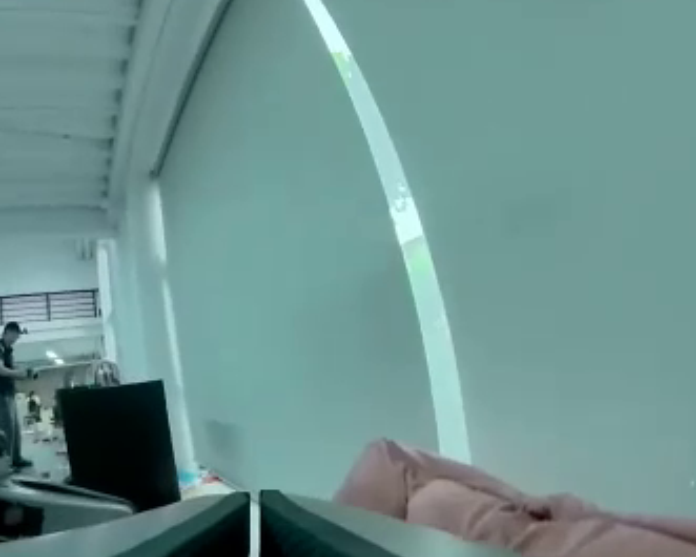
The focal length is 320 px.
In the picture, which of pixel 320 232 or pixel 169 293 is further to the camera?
pixel 169 293

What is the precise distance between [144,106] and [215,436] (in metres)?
1.89

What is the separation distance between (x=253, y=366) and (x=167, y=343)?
1041mm

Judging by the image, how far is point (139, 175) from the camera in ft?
6.24

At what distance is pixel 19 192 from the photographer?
171.5 cm

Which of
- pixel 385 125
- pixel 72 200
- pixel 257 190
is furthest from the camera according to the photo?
pixel 72 200

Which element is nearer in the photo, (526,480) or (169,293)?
(526,480)

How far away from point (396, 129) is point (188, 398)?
1.75 meters

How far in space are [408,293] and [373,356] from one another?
160mm

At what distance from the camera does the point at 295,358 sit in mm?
883

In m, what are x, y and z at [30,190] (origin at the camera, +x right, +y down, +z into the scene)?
(-2.469, -0.870, 1.767)

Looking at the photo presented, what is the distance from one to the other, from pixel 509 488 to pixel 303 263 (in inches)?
26.38

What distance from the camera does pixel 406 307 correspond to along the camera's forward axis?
634 mm

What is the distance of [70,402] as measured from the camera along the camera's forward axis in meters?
0.75

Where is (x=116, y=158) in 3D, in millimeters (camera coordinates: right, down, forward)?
(-1579, -945, 1868)

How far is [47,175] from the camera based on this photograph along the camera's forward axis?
1755 millimetres

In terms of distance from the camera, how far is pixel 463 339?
0.56m

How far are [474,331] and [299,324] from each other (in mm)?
475

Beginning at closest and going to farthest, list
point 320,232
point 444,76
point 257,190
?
point 444,76
point 320,232
point 257,190

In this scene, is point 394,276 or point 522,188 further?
point 394,276

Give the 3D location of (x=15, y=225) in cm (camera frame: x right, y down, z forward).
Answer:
(-277.0, -61.4, 181.5)

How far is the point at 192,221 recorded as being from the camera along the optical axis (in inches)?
57.17

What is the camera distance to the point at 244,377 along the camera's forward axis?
110.9cm
